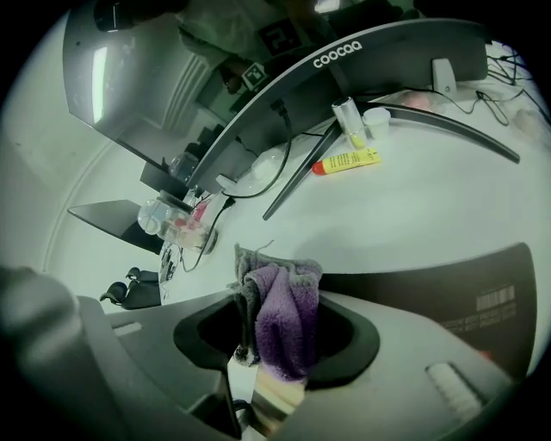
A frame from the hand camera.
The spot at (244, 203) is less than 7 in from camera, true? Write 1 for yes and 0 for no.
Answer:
0
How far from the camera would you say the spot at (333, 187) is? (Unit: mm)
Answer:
It's about 142 mm away.
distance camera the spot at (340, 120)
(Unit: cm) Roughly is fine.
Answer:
That's 12 cm.
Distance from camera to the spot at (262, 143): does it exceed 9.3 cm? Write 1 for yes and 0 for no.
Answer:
1
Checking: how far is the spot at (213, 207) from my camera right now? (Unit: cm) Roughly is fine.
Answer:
It's about 45 cm away.
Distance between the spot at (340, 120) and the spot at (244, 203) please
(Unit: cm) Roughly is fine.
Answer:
It's about 23 cm.
